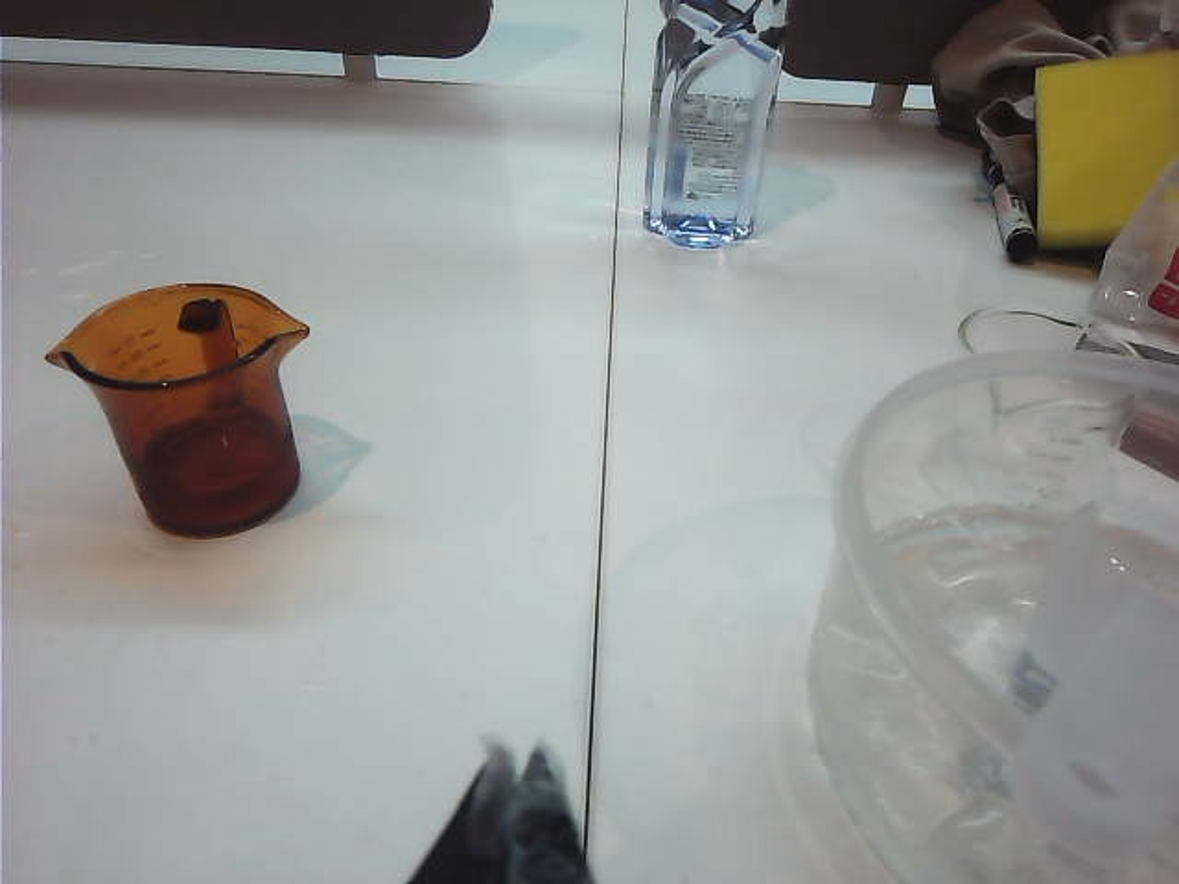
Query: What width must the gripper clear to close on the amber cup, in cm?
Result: 6.5
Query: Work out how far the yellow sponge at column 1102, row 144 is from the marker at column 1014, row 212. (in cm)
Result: 5.0
